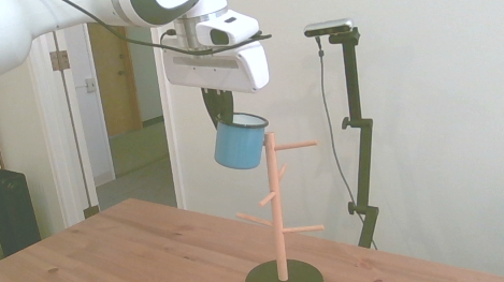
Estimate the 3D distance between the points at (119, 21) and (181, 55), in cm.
13.4
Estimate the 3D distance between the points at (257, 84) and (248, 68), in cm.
2.8
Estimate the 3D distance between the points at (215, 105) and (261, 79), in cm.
11.5
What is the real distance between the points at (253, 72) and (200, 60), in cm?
10.6
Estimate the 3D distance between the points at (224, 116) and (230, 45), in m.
0.142
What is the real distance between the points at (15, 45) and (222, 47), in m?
0.294
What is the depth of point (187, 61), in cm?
71.1
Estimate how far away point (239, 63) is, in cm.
63.8
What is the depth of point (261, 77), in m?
0.634
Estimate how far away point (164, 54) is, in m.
0.734
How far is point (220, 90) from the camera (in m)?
0.699
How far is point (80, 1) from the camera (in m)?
0.606
